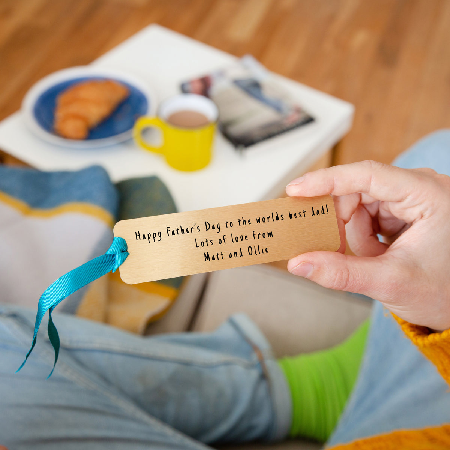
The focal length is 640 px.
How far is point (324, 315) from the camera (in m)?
0.831
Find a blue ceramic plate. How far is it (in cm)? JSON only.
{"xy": [104, 130], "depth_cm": 92.0}
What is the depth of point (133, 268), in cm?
54.8
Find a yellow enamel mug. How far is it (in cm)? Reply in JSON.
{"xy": [179, 137], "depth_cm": 82.8}
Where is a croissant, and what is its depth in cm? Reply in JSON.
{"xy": [87, 106], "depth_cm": 90.1}
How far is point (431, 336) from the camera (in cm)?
57.4
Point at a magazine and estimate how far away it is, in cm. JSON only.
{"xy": [249, 102], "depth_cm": 93.8}
